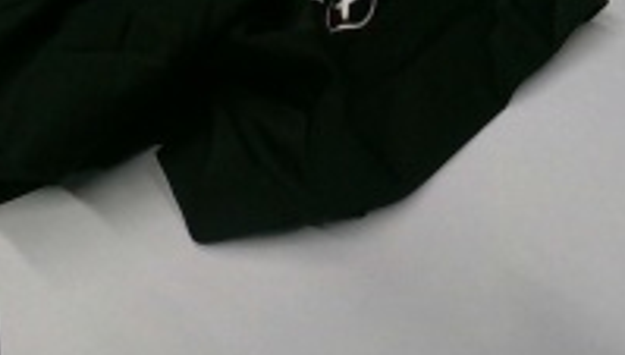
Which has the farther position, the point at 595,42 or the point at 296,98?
the point at 595,42

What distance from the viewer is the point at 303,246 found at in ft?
0.61

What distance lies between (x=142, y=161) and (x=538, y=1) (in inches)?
5.62

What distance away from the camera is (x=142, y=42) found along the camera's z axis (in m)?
0.19

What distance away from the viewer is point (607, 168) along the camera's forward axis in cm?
19.6

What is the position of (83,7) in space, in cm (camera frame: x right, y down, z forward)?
(-6.7, -4.9, 19.6)

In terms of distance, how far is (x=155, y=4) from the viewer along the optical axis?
0.19m

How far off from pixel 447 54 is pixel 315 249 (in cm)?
8.1

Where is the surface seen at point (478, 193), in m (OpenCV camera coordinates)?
(0.046, 0.005, 0.195)

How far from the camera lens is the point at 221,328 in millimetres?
172

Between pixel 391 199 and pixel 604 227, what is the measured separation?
55mm

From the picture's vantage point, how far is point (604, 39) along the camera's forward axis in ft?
0.77

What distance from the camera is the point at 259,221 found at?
7.40 inches

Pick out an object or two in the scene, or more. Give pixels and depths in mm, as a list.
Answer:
- garment [224, 36]: 193 mm

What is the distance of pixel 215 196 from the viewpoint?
19.3 centimetres

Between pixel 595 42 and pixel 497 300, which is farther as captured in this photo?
pixel 595 42

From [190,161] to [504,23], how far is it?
0.11m

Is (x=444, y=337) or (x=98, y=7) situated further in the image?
(x=98, y=7)
